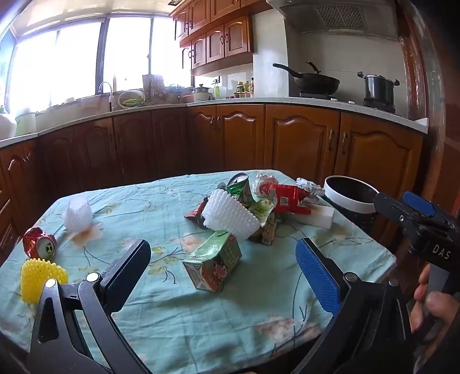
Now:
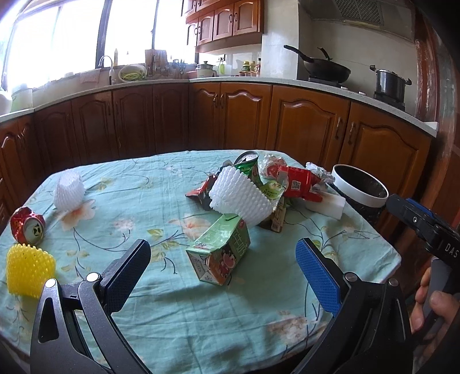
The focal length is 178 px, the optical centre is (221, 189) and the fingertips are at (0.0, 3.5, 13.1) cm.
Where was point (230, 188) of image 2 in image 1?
[218, 207]
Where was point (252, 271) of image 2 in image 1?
[244, 279]
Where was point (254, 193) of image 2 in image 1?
[240, 211]
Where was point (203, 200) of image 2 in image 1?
[200, 220]
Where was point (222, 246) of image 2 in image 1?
[212, 257]
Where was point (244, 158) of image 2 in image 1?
[236, 179]
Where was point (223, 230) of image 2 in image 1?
[214, 244]
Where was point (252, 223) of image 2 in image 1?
[241, 237]
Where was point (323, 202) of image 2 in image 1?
[311, 214]
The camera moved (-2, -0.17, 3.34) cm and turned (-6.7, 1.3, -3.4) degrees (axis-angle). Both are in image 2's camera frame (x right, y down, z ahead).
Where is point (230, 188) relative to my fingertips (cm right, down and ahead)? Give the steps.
Same point in image 1: (218, 207)
Lens distortion: small
Corrected for the turn = (218, 207) rotated by (6.7, -1.3, 3.4) degrees = (214, 186)
Shift in x = 214 - 230 = -16 px
Pixels from centre = 214 - 221 = -7 px
Depth = (focal length × move right - pixels from centre × move ahead) / shift = (178 × (-2) - (-7) × 3.34) / (-16) = (-356 - (-23.38)) / (-16) = -332.62 / (-16) = 20.8 cm
Right of the camera = (x - centre x) × depth / focal length = (230 - 221) × 20.8 / 178 = 1.1 cm
Down from the camera = (y - centre y) × depth / focal length = (188 - 189) × 20.8 / 178 = -0.1 cm
Offset = (right, down, depth) - fingertips = (1.1, -0.1, 20.8) - (0.0, 3.5, 13.1) = (1.1, -3.6, 7.7) cm
Would the fingertips close on that exact spot? no
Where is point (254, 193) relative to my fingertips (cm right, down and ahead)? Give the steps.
Same point in image 1: (240, 211)
Lens distortion: small
Corrected for the turn = (240, 211) rotated by (6.7, -1.3, 3.4) degrees = (235, 191)
Shift in x = 235 - 254 = -19 px
Pixels from centre = 235 - 221 = 14 px
Depth = (focal length × move right - pixels from centre × move ahead) / shift = (178 × (-2) - 14 × 3.34) / (-19) = (-356 - 46.76) / (-19) = -402.76 / (-19) = 21.2 cm
Right of the camera = (x - centre x) × depth / focal length = (254 - 221) × 21.2 / 178 = 3.9 cm
Down from the camera = (y - centre y) × depth / focal length = (193 - 189) × 21.2 / 178 = 0.5 cm
Offset = (right, down, depth) - fingertips = (3.9, 0.5, 21.2) - (0.0, 3.5, 13.1) = (3.9, -3.0, 8.1) cm
Would the fingertips close on that exact spot? no
